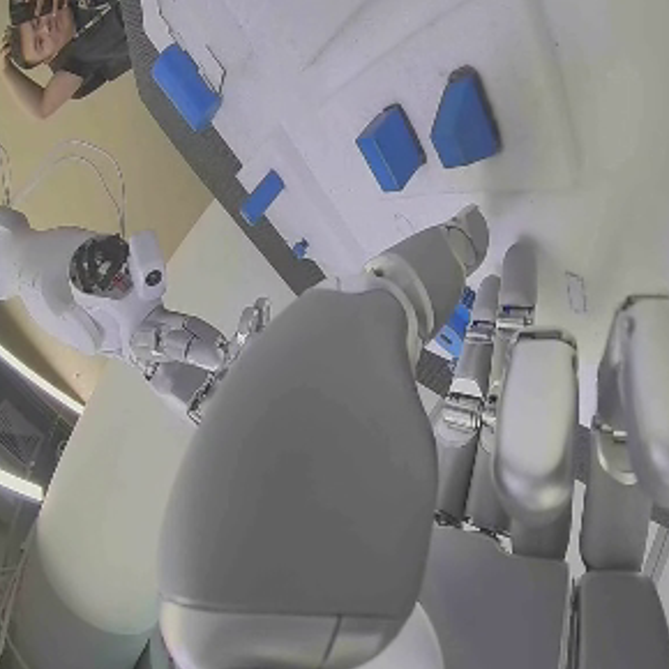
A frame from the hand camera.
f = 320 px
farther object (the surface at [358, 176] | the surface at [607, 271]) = The surface at [358, 176].
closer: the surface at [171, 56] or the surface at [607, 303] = The surface at [607, 303].
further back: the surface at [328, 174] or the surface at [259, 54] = The surface at [328, 174].
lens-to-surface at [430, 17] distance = 70 mm.
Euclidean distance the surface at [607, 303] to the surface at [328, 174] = 161 mm.
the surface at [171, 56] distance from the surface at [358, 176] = 153 mm.
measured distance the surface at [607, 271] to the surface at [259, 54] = 180 mm.
